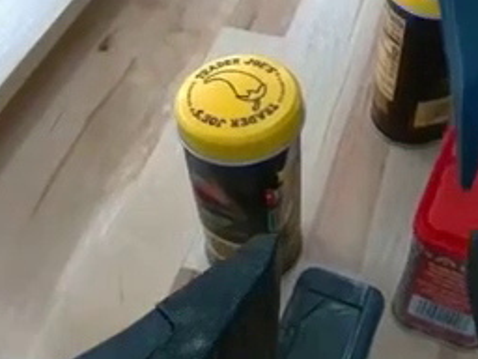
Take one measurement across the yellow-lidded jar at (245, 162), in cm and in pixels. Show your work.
Actual span ≈ 4.4 cm
Edge pixels: (186, 161), (298, 163)
Span in the image = √((298 - 186)² + (163 - 161)²) = 112 px
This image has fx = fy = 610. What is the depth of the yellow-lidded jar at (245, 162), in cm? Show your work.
Depth = focal length · actual span / span in the image = 610 · 4.4 / 112 = 24.0 cm
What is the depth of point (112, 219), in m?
0.322
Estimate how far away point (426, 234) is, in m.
0.227
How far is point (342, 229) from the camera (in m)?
0.321
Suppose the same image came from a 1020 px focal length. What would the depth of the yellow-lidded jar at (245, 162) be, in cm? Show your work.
Depth = focal length · actual span / span in the image = 1020 · 4.4 / 112 = 40.1 cm
